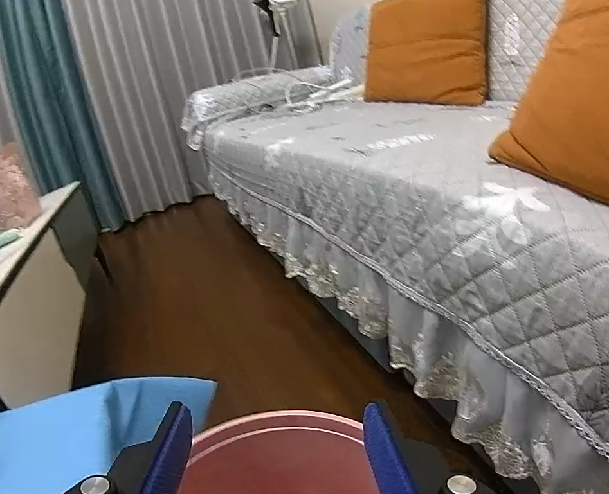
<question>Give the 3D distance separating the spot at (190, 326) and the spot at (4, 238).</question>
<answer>around 540 millimetres</answer>
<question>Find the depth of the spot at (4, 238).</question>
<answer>around 649 millimetres</answer>
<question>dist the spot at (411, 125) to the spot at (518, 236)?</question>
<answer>around 487 millimetres</answer>
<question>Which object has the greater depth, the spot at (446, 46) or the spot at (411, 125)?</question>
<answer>the spot at (446, 46)</answer>
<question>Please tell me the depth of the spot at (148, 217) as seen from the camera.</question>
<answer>around 2093 millimetres</answer>
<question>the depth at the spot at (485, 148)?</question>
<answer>around 505 millimetres</answer>
